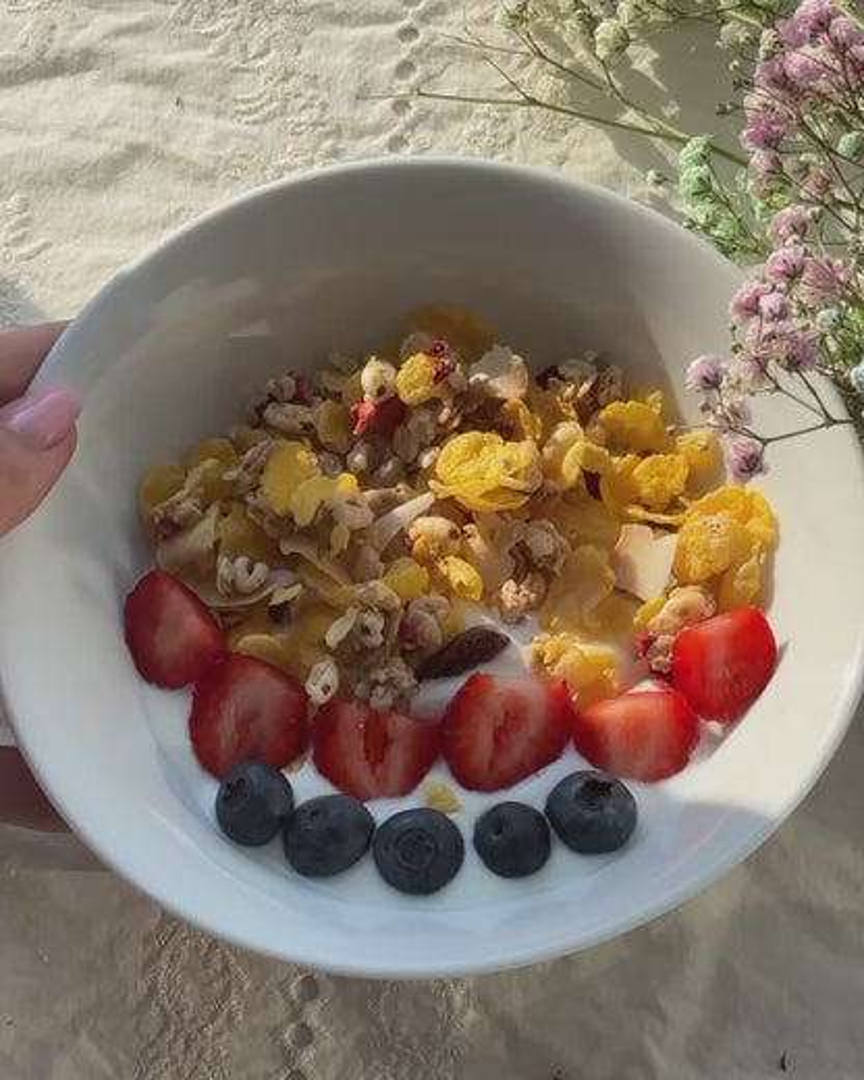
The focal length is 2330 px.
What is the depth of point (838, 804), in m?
0.45
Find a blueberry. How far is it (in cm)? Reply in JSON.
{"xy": [592, 813], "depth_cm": 40.6}
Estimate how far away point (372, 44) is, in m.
0.50
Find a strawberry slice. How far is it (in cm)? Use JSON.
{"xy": [505, 730], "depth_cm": 42.3}
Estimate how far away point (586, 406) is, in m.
0.45
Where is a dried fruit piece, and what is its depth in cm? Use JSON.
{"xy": [464, 653], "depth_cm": 43.2}
